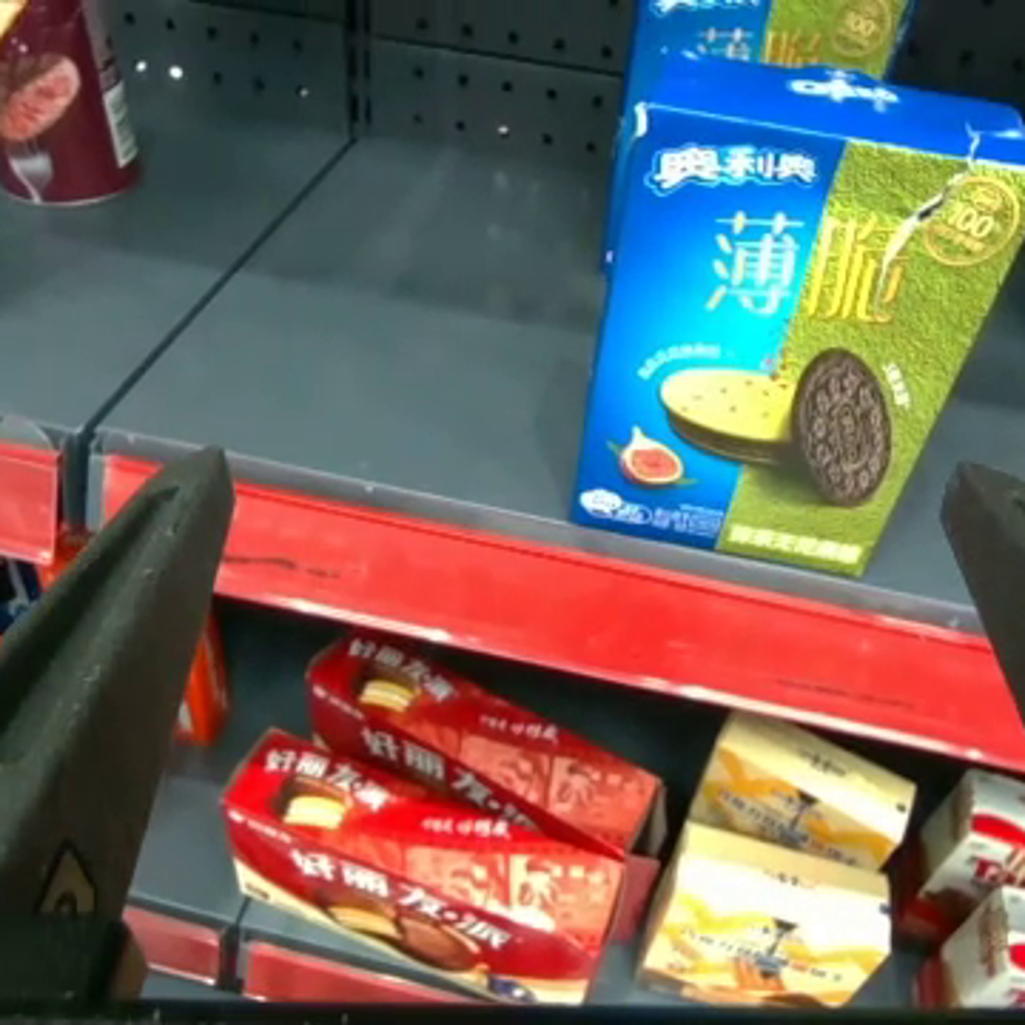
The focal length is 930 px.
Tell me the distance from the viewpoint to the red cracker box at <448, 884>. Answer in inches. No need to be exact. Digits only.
20
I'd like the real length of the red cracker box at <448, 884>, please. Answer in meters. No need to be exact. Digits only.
0.22
